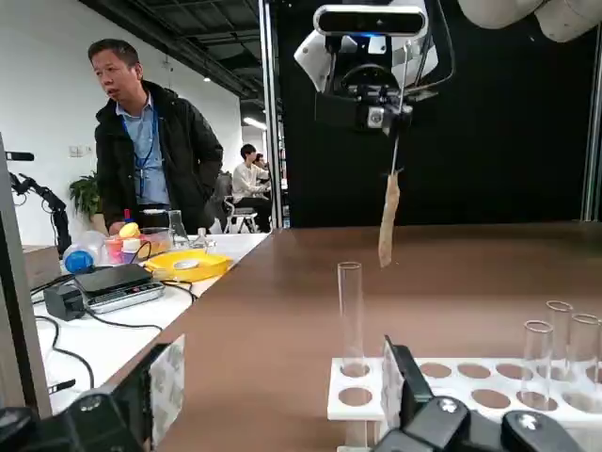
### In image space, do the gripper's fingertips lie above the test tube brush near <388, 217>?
No

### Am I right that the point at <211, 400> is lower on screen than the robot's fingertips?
Yes

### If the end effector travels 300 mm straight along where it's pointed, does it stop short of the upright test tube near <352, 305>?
No

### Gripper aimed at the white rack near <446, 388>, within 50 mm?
No

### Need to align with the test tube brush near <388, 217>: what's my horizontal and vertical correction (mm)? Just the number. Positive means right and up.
116, 27

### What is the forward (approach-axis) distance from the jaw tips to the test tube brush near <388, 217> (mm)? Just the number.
335

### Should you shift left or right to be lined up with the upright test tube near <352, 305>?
right

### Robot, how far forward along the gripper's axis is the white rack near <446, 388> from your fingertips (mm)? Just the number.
91

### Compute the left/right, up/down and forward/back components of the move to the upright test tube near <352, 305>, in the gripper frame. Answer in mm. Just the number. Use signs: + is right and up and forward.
45, -24, 130

